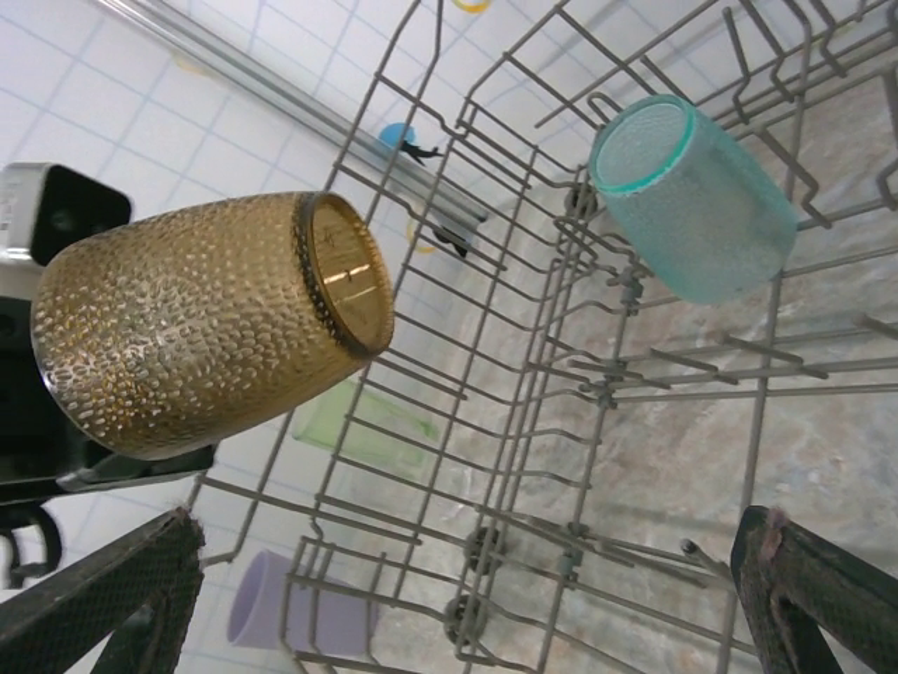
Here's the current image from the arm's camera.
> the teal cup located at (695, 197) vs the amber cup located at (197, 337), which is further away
The teal cup is the more distant one.
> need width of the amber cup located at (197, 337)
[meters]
Probably around 0.062 m.
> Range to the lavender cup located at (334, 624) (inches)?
Estimated at 21.5 in.
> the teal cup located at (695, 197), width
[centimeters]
Probably around 6.8 cm.
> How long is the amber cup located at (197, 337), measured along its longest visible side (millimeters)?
Somewhere around 95 mm.
